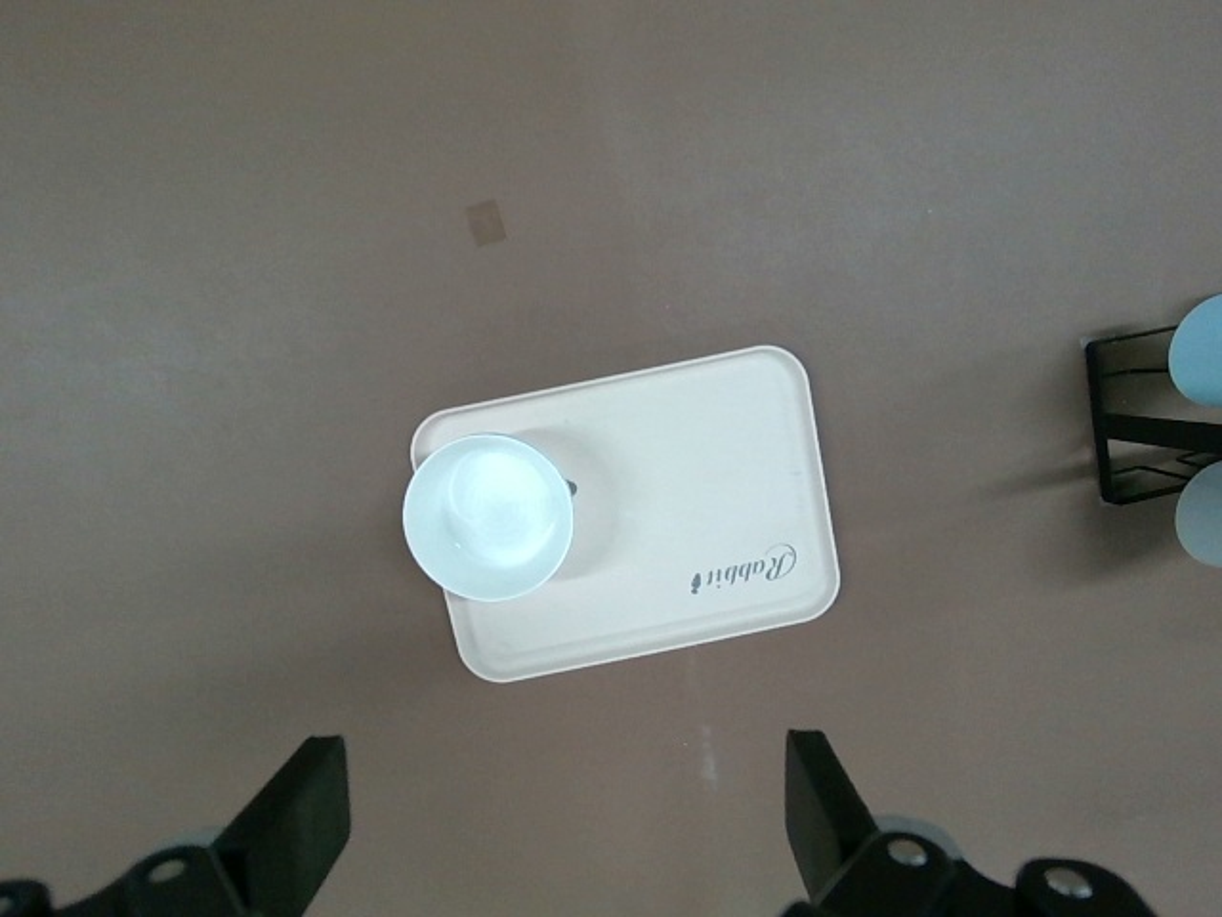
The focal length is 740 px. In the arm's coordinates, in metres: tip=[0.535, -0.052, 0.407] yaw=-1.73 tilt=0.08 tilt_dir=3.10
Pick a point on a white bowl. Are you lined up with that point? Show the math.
White bowl: pixel (485, 505)
Going straight down, the gripper lands at: (598, 461)
Offset right in the picture: about -0.085 m
Offset up in the picture: about -0.029 m
Picture right, in the arm's axes = (cos(yaw), sin(yaw)) = (cos(-1.73), sin(-1.73)) = (-0.159, -0.987)
Picture up, in the arm's axes = (-sin(yaw), cos(yaw)) = (0.987, -0.159)
Move = offset right * picture right + offset up * picture up = -0.085 * (-0.159, -0.987) + (-0.029) * (0.987, -0.159) = (-0.015, 0.089) m
Goal = tip + move = (0.535, -0.052) + (-0.015, 0.089) = (0.520, 0.037) m
Distance to move = sqrt((-0.015)^2 + 0.089^2) = 0.090 m
Lined up (within 0.02 m)? 0.090 >= 0.02, so no
